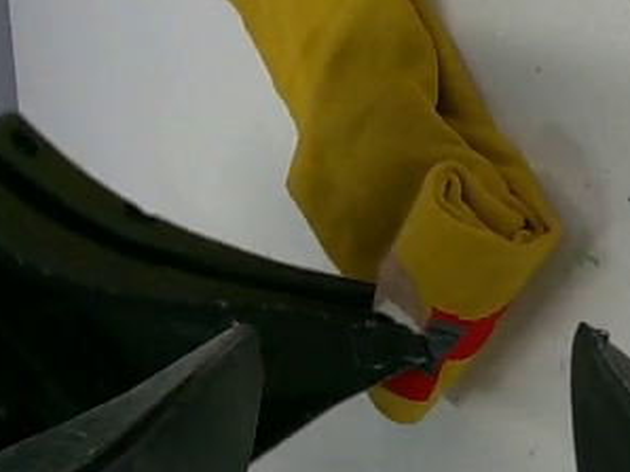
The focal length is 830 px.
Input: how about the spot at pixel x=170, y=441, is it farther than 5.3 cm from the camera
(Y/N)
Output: Y
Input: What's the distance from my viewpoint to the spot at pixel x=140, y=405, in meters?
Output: Approximately 0.109 m
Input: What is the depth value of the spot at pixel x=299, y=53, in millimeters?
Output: Approximately 269 mm
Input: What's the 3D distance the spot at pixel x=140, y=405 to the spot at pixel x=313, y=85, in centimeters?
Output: Approximately 16.4 cm
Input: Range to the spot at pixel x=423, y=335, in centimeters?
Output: Approximately 20.8 cm
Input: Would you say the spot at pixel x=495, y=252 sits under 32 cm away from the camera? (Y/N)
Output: Y
